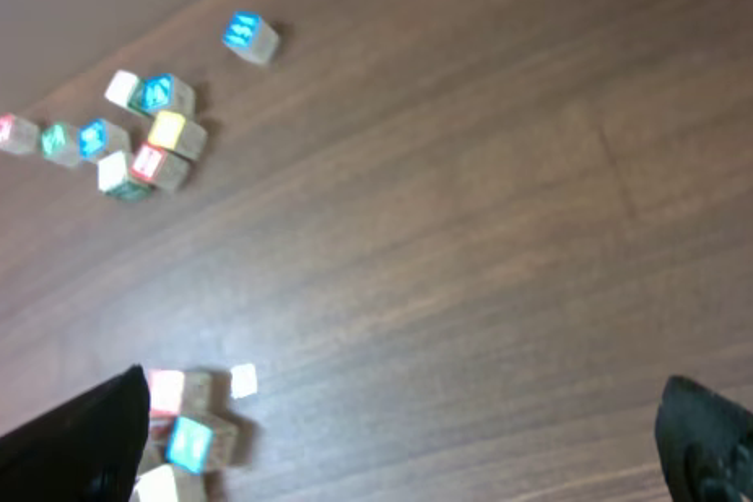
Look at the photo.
For a person standing opposite the camera and facing it, which side of the blue-faced cube at (x=251, y=38) is the white digit cube at (x=15, y=130) on from their point of view, left or right?
Right.
If this photo were rotated 90 degrees clockwise, would the white digit cube at (x=15, y=130) be below or above the cream cube at (x=174, y=135)?
Above.
In a Cartesian frame with y pointing up over the image, would subtracting the y of the white digit cube at (x=15, y=130) from the y of the blue-faced cube at (x=251, y=38) give a negative or positive number?
Positive.
Should a planner that only sees the right half of the picture be able to grasp the cream cube at (x=174, y=135)?
No.
